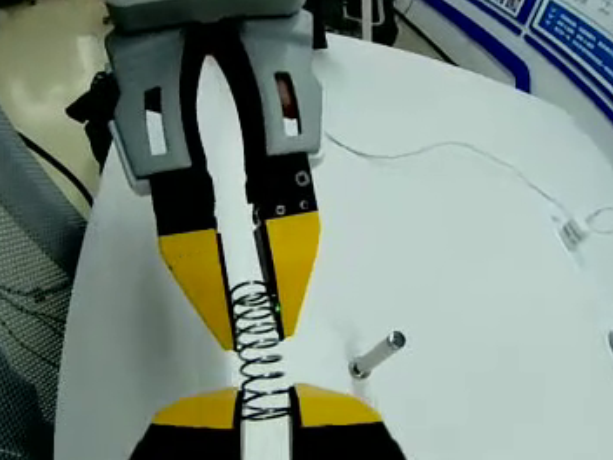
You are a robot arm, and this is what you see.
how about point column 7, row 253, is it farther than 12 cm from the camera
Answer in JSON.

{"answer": true}

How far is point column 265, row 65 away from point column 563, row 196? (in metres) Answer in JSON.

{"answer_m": 0.617}

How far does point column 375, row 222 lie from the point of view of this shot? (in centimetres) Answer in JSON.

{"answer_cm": 35.4}

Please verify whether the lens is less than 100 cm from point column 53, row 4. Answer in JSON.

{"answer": false}

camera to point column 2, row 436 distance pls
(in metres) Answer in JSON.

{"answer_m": 0.154}

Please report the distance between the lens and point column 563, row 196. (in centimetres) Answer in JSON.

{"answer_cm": 53.0}

